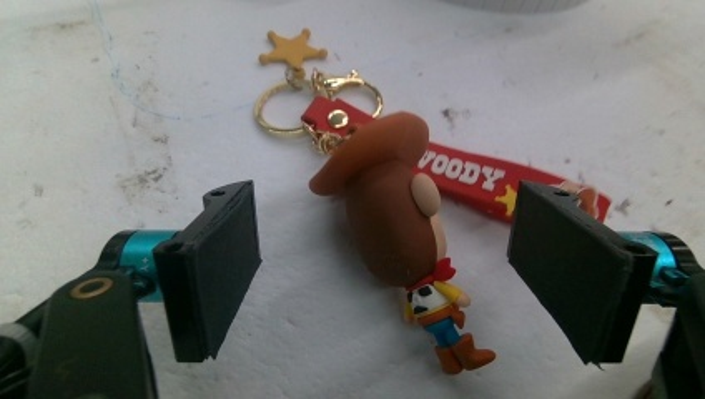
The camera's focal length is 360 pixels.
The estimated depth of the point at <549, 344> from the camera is 0.11 m.
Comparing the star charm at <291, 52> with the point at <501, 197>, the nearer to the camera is the point at <501, 197>.
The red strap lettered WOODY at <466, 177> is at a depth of 0.13 m.
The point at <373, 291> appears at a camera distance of 0.11 m.
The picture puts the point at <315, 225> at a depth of 0.12 m.
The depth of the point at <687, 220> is 0.14 m.
